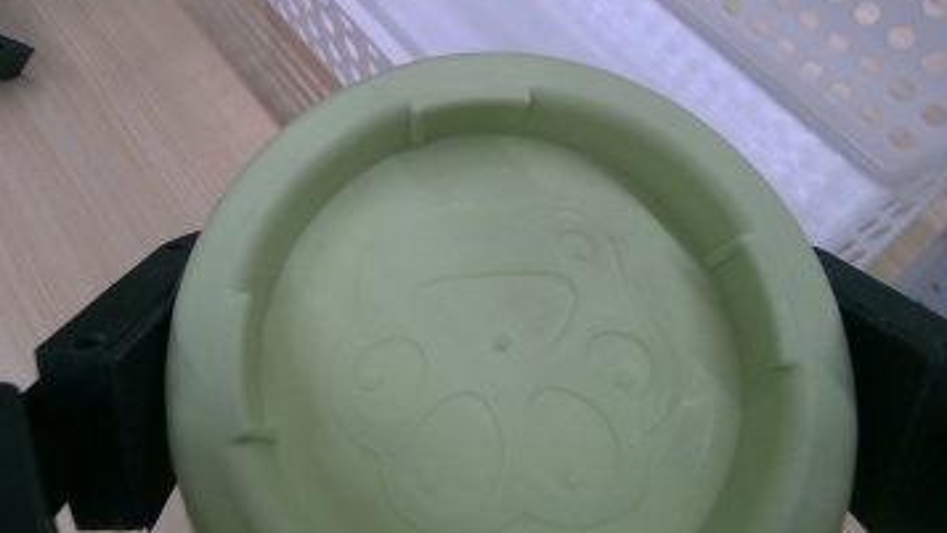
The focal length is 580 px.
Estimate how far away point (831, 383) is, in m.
0.07
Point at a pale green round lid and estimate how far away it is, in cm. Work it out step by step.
Position in the image: (507, 340)
Edges: (181, 294), (828, 294)
Size in the image = 828 - 181 = 647 px
True size ~ 7.8 cm
Depth = focal length * true size / size in the image = 580 * 7.8 / 647 = 7.0 cm
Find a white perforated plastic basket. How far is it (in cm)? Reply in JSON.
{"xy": [789, 9], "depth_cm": 22.9}
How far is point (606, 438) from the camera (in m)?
0.07
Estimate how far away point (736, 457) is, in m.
0.07
